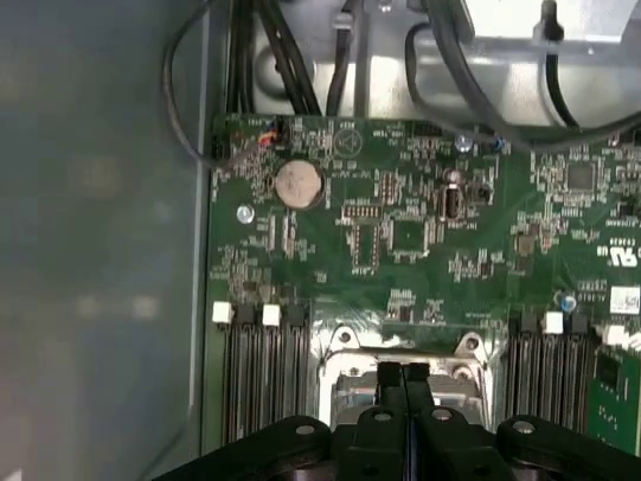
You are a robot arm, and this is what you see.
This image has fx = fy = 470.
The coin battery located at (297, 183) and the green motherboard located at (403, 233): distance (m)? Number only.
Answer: 0.051
